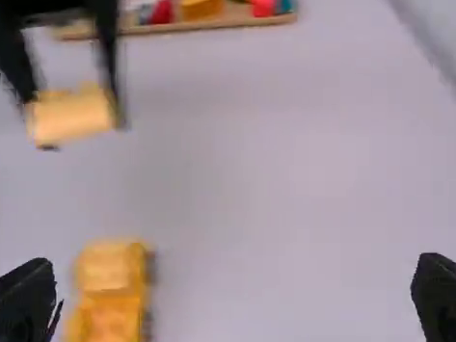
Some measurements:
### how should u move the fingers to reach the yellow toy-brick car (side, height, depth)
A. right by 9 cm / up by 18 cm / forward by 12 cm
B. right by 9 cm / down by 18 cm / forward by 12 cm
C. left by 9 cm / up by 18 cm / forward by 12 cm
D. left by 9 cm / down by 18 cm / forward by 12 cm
D.

